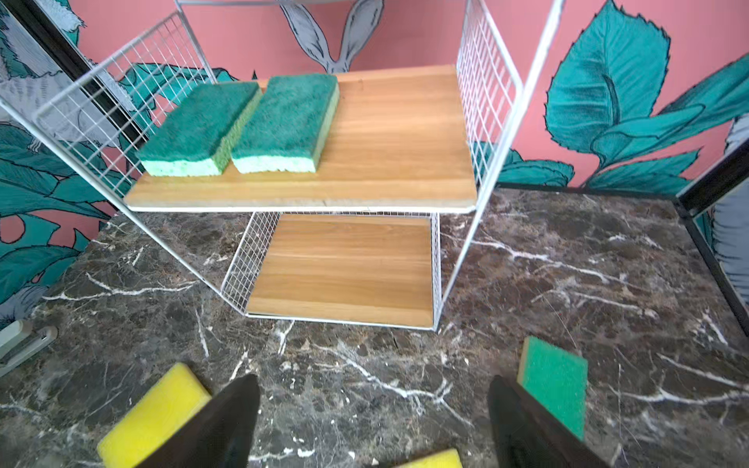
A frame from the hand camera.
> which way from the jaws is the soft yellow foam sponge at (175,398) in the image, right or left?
left
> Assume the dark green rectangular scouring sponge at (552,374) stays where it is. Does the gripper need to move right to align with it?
yes
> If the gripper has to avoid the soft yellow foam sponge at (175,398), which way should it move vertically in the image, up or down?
up
